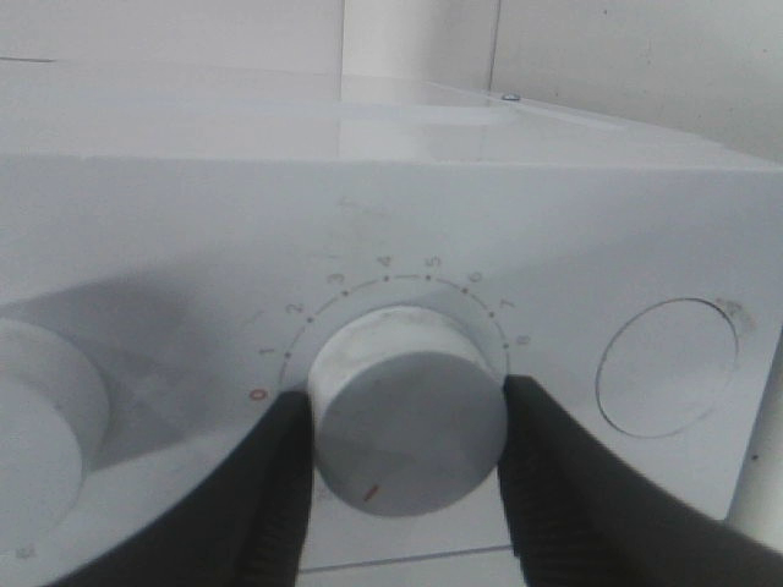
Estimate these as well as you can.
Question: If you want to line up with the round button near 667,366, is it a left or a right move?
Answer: Right

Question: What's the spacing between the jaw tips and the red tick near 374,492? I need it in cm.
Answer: Approximately 1.3 centimeters

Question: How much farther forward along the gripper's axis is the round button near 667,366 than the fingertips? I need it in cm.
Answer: Approximately 2.0 centimeters

